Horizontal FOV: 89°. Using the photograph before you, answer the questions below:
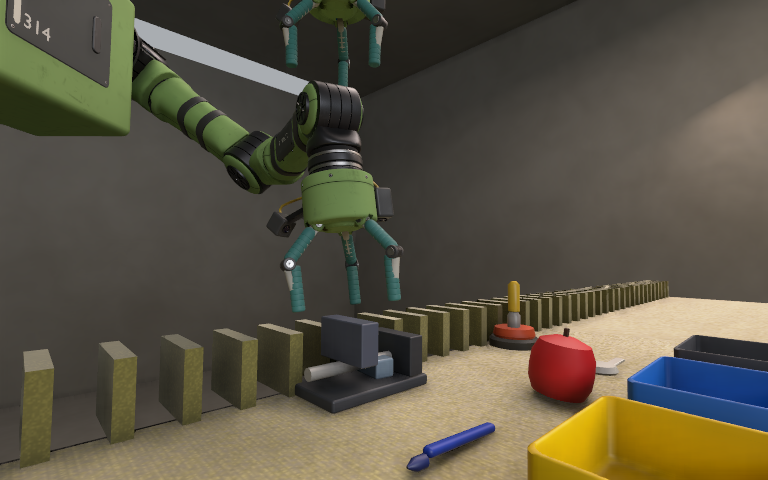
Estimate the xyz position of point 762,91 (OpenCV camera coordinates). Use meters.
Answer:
(1.962, -0.770, 2.029)

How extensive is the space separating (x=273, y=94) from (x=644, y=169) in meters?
3.148

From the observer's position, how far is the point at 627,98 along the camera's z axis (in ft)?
8.142

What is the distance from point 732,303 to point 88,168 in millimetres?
3695

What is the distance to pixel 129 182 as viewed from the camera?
2.941 m

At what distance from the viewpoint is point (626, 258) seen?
96.49 inches

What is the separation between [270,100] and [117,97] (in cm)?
340.0

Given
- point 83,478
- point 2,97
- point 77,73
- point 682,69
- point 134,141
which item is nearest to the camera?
point 83,478

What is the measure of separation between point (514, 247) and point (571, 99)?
1118mm

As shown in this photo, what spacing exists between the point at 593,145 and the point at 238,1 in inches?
104.95

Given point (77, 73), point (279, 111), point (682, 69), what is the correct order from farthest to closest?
1. point (279, 111)
2. point (682, 69)
3. point (77, 73)

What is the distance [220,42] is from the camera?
10.905 feet

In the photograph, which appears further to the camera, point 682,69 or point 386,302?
point 386,302

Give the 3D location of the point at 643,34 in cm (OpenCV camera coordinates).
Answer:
(161.2, -127.7, 243.1)

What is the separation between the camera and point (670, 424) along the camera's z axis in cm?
26.5

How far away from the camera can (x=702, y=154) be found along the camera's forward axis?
2197mm

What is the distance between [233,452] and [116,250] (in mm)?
3169

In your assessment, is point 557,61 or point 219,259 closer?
point 557,61

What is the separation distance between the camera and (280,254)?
12.399 feet

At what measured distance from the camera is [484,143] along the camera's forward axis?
3236mm

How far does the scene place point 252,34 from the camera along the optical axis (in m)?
3.199

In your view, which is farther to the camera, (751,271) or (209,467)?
(751,271)

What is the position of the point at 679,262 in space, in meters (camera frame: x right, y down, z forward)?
(1.702, 0.130, 2.254)
